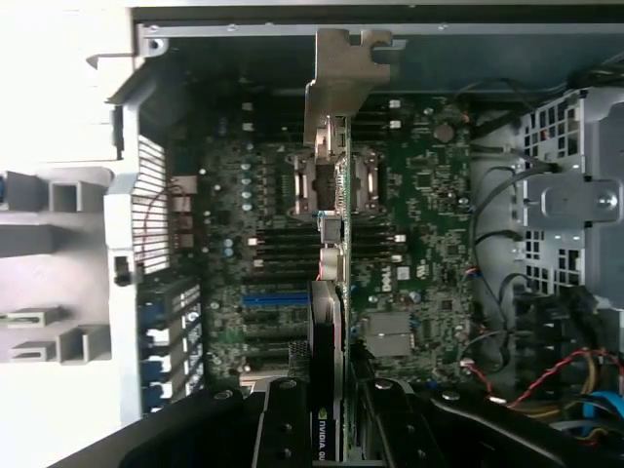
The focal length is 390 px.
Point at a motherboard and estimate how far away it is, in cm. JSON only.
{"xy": [263, 202], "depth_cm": 39.5}
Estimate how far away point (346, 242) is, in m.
0.14
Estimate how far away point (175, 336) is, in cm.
31.0
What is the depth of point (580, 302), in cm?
32.1
